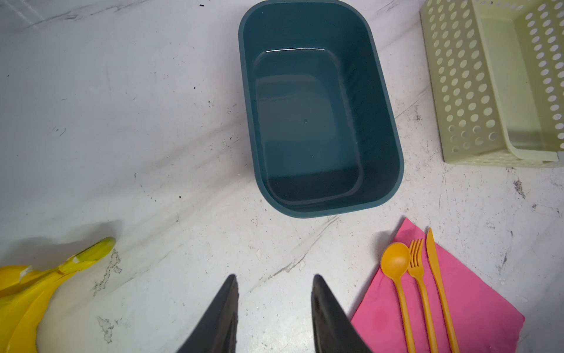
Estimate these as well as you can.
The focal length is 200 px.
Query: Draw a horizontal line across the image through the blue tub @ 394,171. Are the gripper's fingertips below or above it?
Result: below
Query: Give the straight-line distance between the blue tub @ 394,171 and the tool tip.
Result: 0.190m
